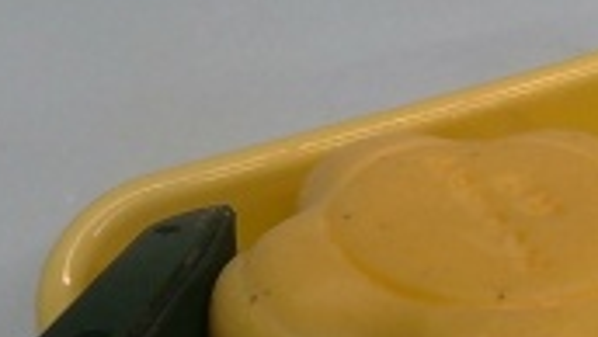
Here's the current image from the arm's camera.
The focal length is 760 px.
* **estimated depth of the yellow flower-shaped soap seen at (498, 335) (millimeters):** 64
